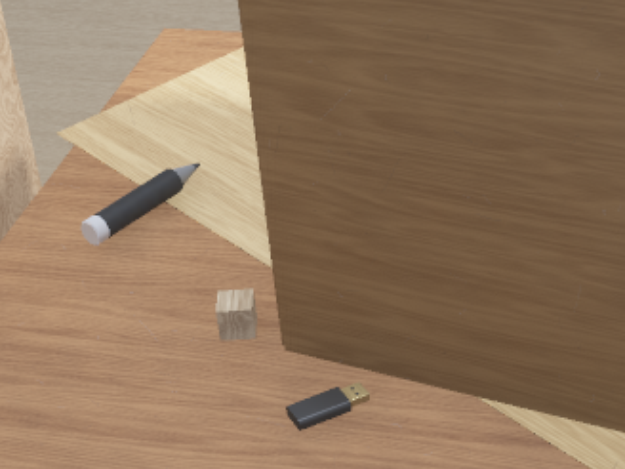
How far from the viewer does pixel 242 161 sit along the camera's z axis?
1076mm

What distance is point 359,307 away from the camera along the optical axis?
857 millimetres

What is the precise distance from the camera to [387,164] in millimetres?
796

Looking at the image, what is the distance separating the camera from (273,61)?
79.5 cm

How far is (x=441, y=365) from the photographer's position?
85.2 cm

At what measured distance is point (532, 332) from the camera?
0.81m

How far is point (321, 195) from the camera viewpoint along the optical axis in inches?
32.56

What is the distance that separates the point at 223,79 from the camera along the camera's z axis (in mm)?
1173
